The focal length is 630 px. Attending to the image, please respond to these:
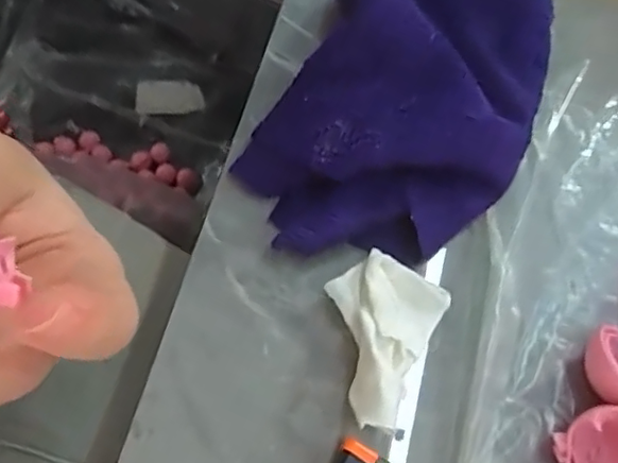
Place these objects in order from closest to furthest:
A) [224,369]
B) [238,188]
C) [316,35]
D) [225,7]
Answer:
[224,369] → [238,188] → [316,35] → [225,7]

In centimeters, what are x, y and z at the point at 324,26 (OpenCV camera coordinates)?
(0.6, -8.5, 26.0)

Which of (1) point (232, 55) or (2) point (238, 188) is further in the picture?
(1) point (232, 55)

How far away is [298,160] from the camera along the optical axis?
8.78 inches

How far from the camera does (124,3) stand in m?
0.914

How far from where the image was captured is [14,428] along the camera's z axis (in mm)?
349

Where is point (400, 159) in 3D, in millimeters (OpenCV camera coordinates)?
(32, -25, 218)

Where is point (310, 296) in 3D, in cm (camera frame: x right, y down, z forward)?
(0.1, 2.3, 22.1)

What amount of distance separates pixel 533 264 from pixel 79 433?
260mm

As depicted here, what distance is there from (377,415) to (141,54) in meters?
0.868

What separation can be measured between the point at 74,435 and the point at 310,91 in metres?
0.241

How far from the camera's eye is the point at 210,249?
227mm

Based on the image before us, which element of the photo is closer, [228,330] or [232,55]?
[228,330]

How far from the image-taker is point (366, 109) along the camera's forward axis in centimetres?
21.8

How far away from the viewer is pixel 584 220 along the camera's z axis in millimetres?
240

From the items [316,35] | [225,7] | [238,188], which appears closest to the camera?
[238,188]

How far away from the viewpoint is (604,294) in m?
0.230

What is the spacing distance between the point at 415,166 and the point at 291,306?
0.213 ft

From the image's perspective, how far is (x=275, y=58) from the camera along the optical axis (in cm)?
25.8

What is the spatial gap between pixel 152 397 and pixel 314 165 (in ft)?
0.310

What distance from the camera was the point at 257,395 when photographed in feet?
0.686

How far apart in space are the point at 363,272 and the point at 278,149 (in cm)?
5.4

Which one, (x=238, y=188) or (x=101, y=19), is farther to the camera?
(x=101, y=19)
